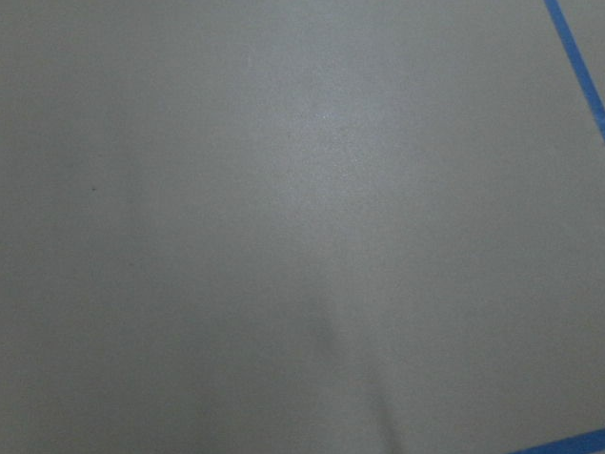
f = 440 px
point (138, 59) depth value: 11 inches
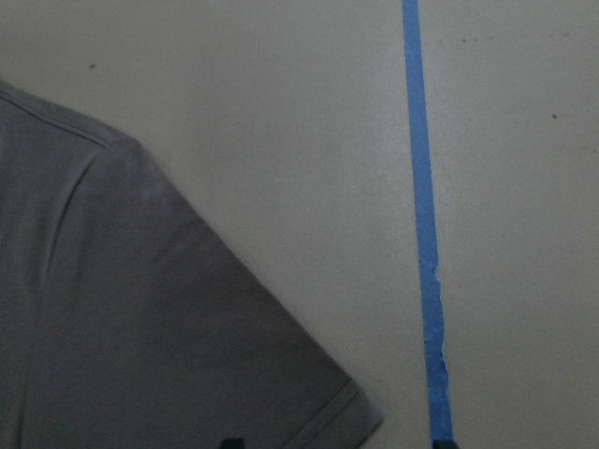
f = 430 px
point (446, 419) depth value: 8 inches
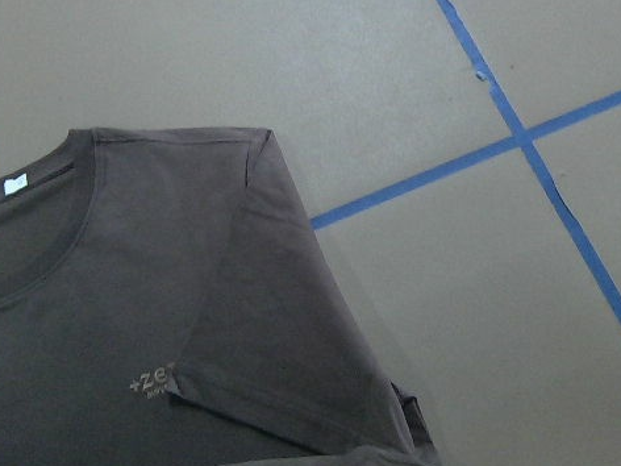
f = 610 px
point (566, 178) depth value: 17 inches
